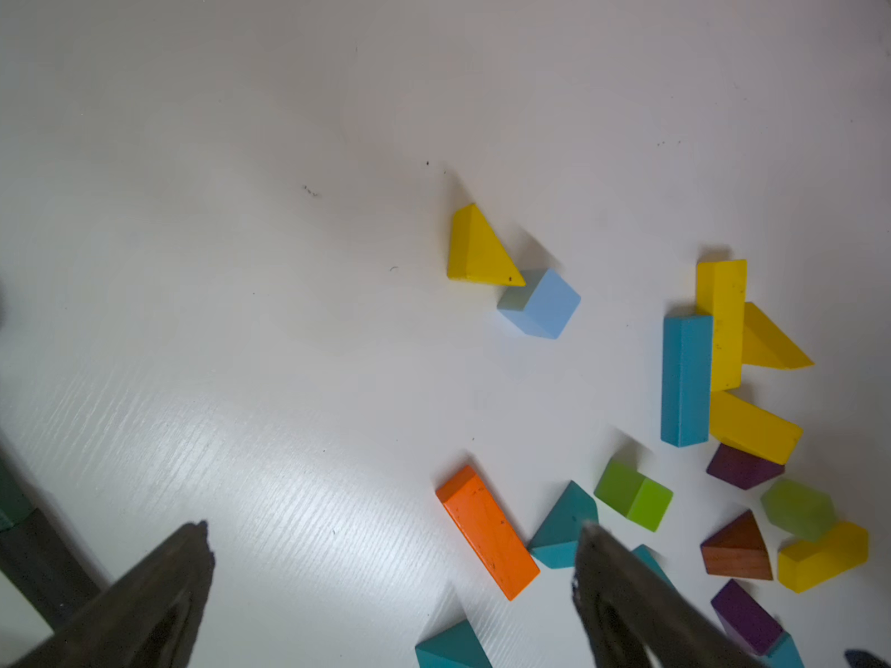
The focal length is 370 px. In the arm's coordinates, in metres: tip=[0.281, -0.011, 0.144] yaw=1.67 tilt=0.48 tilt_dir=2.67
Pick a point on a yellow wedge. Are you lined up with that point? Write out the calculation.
Yellow wedge: at (478, 249)
Where the gripper would land: (331, 406)
Offset right in the picture ≈ 0.079 m
Offset up in the picture ≈ 0.086 m
Picture right, in the arm's axes = (cos(yaw), sin(yaw)) = (cos(1.67), sin(1.67)) = (-0.099, 0.995)
Picture up, in the arm's axes = (-sin(yaw), cos(yaw)) = (-0.995, -0.099)
Move = offset right × picture right + offset up × picture up = 0.079 × (-0.099, 0.995) + 0.086 × (-0.995, -0.099) = (-0.093, 0.070) m
Target = tip + move = (0.281, -0.011) + (-0.093, 0.070) = (0.188, 0.059) m
Length of the move = √((-0.093)² + 0.070²) = 0.116 m
Lined up (within 0.02 m)? 0.116 ≥ 0.02, so no
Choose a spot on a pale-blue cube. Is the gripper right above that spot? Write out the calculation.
Pale-blue cube: at (542, 304)
Where the gripper would land: (331, 406)
Offset right in the picture ≈ 0.119 m
Offset up in the picture ≈ 0.056 m
Picture right, in the arm's axes = (cos(yaw), sin(yaw)) = (cos(1.67), sin(1.67)) = (-0.099, 0.995)
Picture up, in the arm's axes = (-sin(yaw), cos(yaw)) = (-0.995, -0.099)
Move = offset right × picture right + offset up × picture up = 0.119 × (-0.099, 0.995) + 0.056 × (-0.995, -0.099) = (-0.068, 0.113) m
Target = tip + move = (0.281, -0.011) + (-0.068, 0.113) = (0.213, 0.102) m
Length of the move = √((-0.068)² + 0.113²) = 0.132 m
Lined up (within 0.02 m)? 0.132 ≥ 0.02, so no
